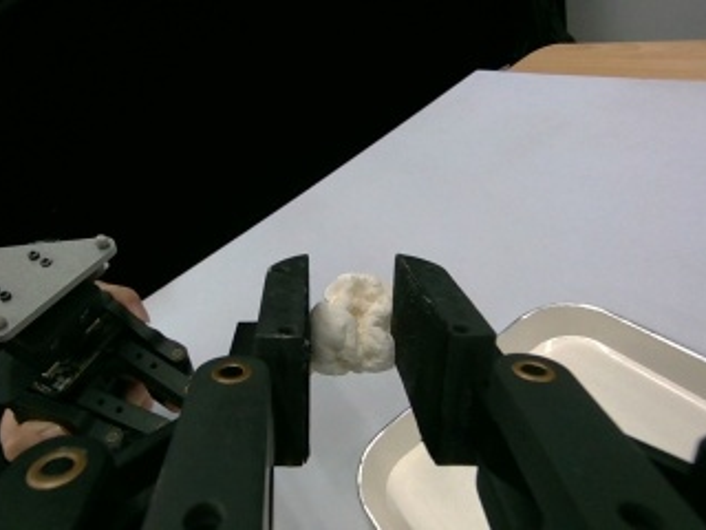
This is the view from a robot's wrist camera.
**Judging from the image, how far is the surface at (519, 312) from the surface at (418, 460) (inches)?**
4.1 inches.

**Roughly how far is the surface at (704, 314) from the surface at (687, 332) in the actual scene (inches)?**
0.5 inches.

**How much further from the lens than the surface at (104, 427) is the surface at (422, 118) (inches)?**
13.7 inches.

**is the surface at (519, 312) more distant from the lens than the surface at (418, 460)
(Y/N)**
Y.

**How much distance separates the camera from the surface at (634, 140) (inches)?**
14.3 inches.

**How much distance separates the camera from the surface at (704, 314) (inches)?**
9.5 inches.

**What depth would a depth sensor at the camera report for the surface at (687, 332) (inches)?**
9.4 inches.

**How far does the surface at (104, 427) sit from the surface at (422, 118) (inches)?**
18.4 inches.

